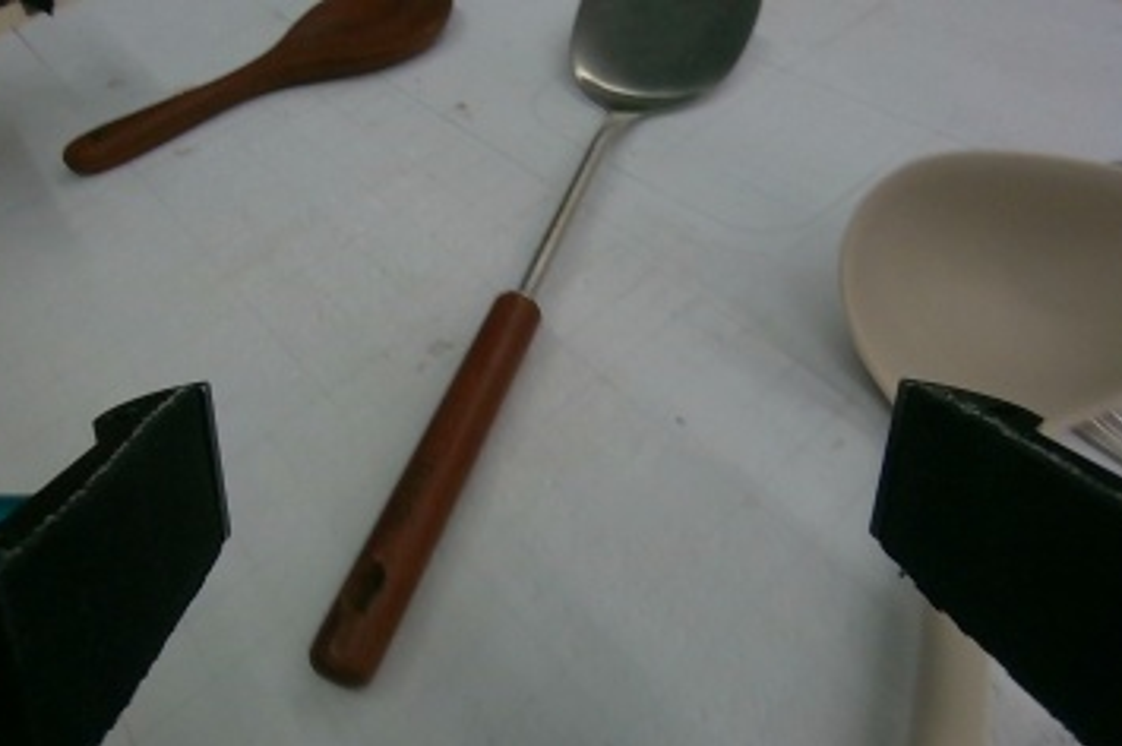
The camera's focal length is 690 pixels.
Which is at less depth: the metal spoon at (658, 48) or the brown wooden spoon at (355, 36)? the metal spoon
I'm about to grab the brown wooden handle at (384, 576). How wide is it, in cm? 1.7 cm
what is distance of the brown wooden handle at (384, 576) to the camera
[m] 0.176 m
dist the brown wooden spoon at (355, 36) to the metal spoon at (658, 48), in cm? 16.0 cm
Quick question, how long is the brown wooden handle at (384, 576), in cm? 12.4 cm
